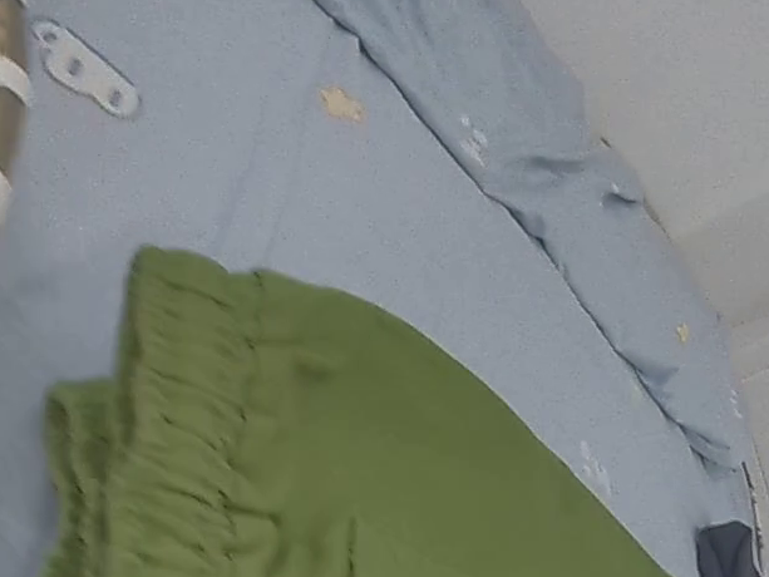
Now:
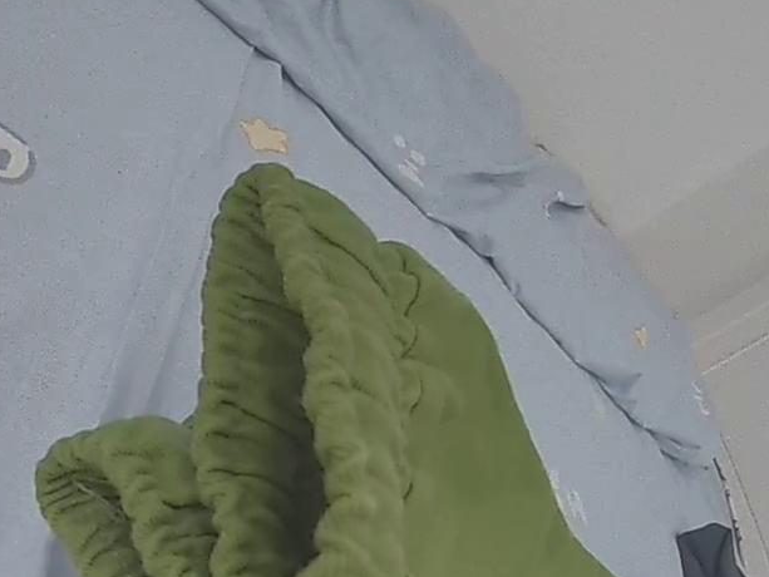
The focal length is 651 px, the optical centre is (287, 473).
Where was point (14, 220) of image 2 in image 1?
[125, 151]
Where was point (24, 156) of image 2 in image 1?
[133, 97]
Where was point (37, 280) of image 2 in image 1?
[143, 204]
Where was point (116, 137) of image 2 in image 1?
[211, 89]
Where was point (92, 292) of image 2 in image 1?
[188, 220]
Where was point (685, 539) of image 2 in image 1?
[705, 534]
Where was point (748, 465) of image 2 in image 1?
out of view
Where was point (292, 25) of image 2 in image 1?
[372, 2]
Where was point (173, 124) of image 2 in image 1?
[261, 84]
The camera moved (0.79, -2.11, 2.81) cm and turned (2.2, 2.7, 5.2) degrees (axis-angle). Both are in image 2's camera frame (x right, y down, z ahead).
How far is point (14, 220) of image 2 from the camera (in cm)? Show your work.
In image 1: (125, 151)
Lens distortion: too large to triangulate
Depth by eye: about 18.8 cm
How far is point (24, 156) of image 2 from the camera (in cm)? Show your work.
In image 1: (133, 97)
Lens distortion: too large to triangulate
Depth by eye: about 20.4 cm
